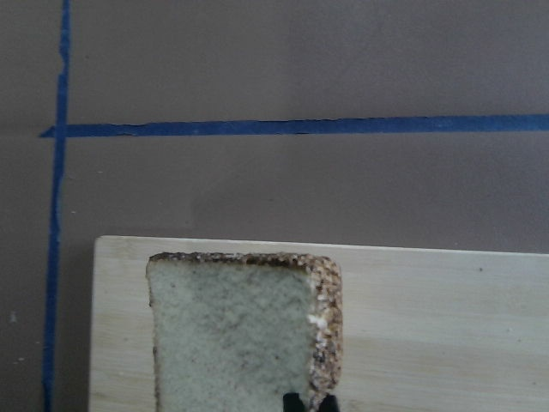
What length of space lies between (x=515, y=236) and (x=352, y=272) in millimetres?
102

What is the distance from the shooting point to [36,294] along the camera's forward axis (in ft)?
1.019

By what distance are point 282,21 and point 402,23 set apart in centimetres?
8.2

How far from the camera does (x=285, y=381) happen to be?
0.140 m

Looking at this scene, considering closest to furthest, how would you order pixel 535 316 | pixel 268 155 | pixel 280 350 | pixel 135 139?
pixel 280 350 → pixel 535 316 → pixel 268 155 → pixel 135 139

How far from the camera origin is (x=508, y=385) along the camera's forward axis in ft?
0.740

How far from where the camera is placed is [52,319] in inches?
12.06

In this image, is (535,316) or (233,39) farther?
(233,39)

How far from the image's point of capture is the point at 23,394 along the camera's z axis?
1.011ft

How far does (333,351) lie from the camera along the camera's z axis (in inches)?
5.45

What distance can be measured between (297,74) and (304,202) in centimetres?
9.0

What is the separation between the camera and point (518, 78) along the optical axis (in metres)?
0.247

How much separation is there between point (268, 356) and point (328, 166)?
15.4 centimetres

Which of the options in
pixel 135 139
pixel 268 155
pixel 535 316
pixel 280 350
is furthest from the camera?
pixel 135 139

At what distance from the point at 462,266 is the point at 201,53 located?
230mm

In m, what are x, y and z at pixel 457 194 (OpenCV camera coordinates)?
(0.115, -0.007, 0.251)

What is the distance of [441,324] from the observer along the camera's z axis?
23.4cm

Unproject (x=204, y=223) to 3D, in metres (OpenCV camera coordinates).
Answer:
(-0.051, 0.014, 0.285)

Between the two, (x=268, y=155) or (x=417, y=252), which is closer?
(x=417, y=252)

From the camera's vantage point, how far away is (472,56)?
0.254 meters

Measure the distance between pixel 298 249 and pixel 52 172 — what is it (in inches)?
8.13

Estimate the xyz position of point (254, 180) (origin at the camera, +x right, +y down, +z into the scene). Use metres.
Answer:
(-0.015, -0.017, 0.279)
